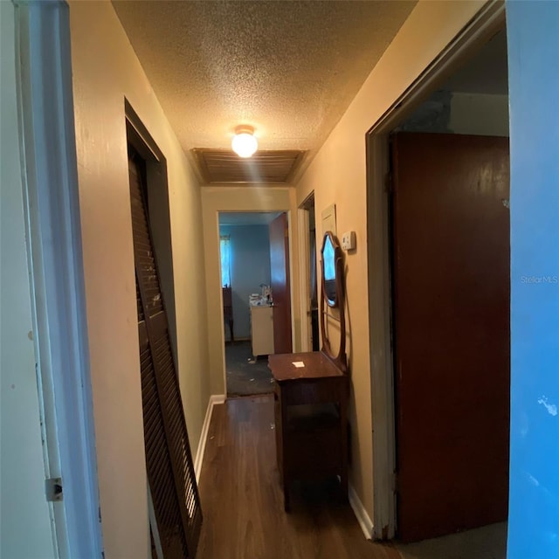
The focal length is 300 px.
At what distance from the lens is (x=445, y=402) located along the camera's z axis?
58.4 inches

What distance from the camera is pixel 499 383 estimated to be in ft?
4.98

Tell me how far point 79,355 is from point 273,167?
235 centimetres

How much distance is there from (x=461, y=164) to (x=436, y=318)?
2.49 ft

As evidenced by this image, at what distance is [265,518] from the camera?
1683mm

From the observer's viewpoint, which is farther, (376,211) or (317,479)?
(317,479)

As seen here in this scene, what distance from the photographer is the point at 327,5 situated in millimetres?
973

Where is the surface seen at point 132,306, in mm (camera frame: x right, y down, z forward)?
(-517, 94, 1036)

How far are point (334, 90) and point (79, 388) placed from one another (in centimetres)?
162

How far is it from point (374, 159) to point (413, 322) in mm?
819

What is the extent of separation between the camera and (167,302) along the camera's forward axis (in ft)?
5.45

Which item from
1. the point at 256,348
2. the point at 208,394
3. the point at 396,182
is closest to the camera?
the point at 396,182

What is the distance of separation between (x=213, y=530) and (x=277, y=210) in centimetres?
265

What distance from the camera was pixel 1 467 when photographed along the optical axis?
0.61 metres

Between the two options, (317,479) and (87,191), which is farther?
(317,479)

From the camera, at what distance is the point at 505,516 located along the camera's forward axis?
1585 millimetres

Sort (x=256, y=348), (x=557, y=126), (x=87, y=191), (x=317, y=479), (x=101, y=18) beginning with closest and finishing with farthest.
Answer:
(x=557, y=126) < (x=87, y=191) < (x=101, y=18) < (x=317, y=479) < (x=256, y=348)

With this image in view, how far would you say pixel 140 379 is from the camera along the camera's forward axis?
107 centimetres

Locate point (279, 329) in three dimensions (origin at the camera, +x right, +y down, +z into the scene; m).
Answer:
(-0.01, 0.62, 3.64)

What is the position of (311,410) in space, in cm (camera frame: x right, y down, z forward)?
(22, 89, 200)

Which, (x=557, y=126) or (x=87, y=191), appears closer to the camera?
(x=557, y=126)

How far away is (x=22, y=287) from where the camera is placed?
1.96ft

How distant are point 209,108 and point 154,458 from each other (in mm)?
1688
